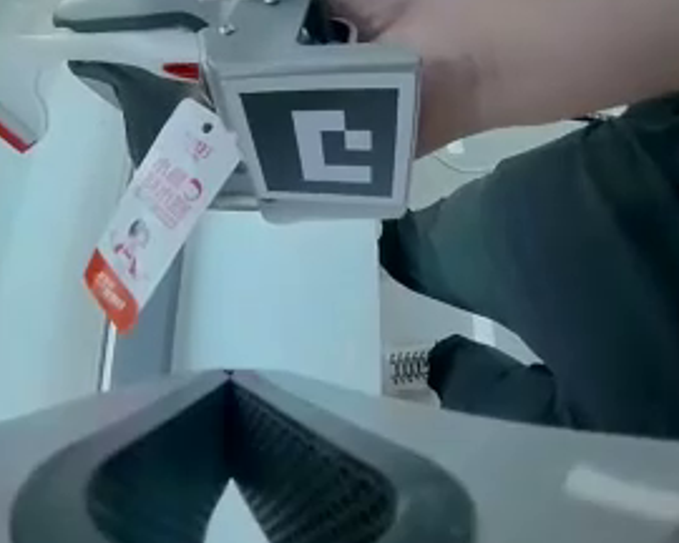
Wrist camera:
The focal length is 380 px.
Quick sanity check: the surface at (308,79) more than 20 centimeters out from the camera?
no
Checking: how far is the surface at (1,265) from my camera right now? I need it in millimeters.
Roughly 523 millimeters.
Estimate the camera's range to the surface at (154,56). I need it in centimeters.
About 14.1 centimeters from the camera.
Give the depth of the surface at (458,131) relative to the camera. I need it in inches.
Somewhere near 5.1 inches.
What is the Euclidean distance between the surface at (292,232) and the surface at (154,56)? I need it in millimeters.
Close to 435 millimeters.
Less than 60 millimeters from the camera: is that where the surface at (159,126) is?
no
